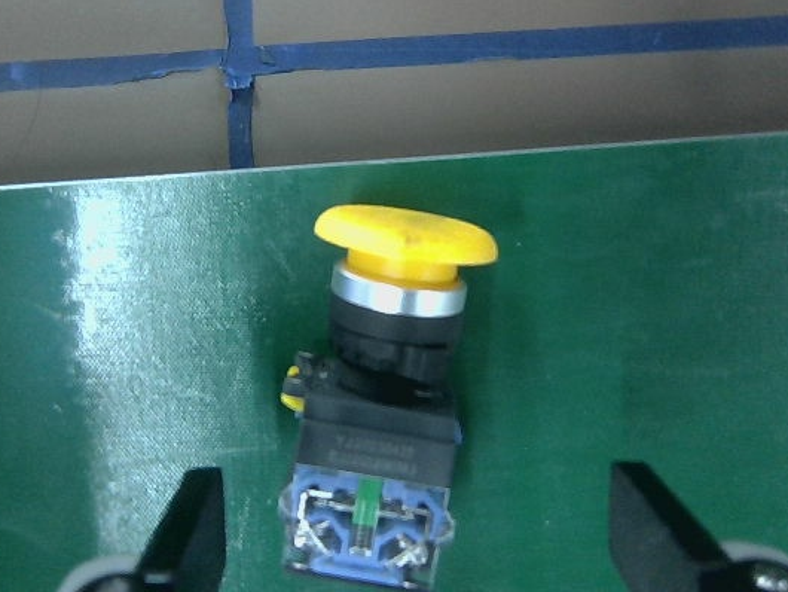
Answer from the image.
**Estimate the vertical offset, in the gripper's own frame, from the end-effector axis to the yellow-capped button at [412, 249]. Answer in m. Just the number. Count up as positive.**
0.054

